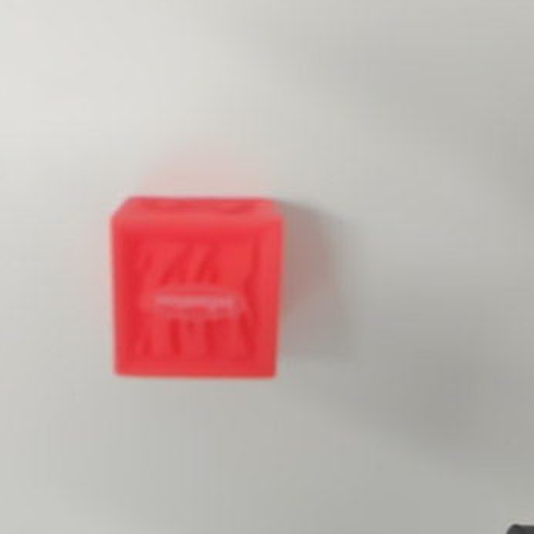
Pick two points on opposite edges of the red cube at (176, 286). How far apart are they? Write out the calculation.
Real span ≈ 5.2 cm
Edge pixels: (114, 286), (279, 288)
Apparent span = √((279 - 114)² + (288 - 286)²) = 165 px
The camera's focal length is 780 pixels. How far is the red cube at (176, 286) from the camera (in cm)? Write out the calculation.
Distance from the camera = focal length · real span / apparent span = 780 · 5.2 / 165 = 24.6 cm
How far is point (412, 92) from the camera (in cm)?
27.8
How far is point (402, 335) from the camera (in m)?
0.303
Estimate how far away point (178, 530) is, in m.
0.326
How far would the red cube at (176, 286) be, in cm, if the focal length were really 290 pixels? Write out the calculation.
Distance from the camera = focal length · real span / apparent span = 290 · 5.2 / 165 = 9.1 cm
